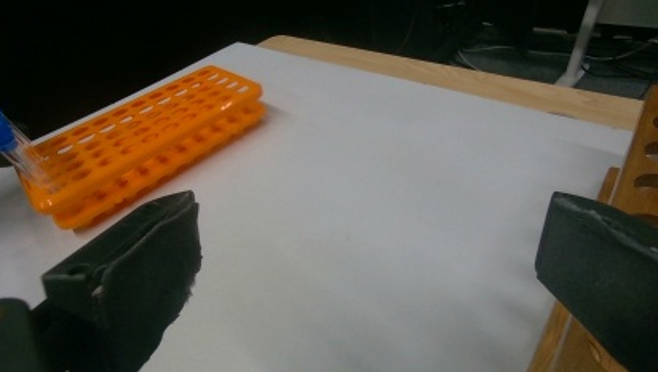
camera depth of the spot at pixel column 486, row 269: 23.8cm
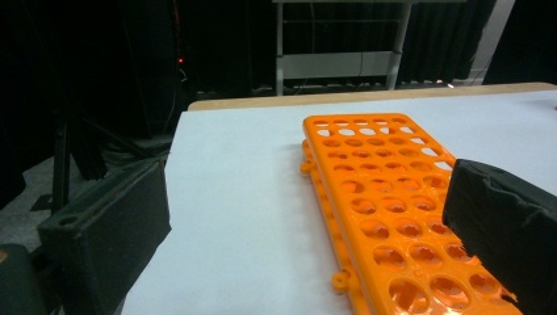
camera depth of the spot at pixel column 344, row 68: 183.0cm
